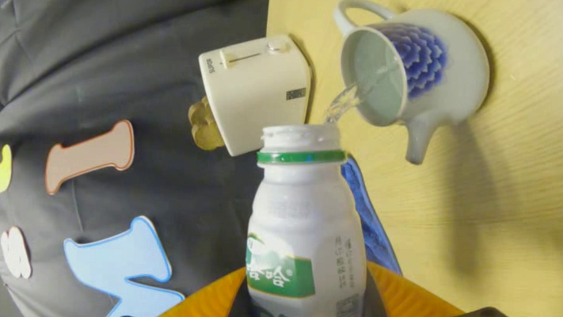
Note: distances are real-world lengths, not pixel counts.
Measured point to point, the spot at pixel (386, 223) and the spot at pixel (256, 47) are 37.8 centimeters apart.
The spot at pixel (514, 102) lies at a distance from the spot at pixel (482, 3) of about 7.9 centimeters.
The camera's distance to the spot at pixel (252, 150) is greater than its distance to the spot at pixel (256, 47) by 15.1 centimeters.
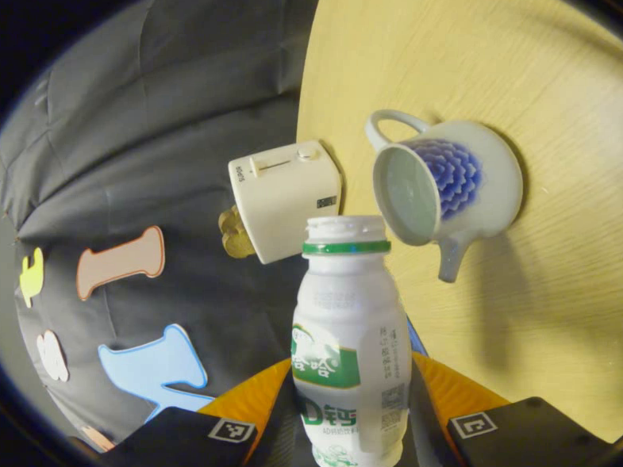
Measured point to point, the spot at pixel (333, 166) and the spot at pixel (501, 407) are 40.0 centimeters apart.
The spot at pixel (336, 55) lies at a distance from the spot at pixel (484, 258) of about 35.7 centimeters.
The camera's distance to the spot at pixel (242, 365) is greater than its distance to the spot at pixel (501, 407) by 39.6 centimeters.
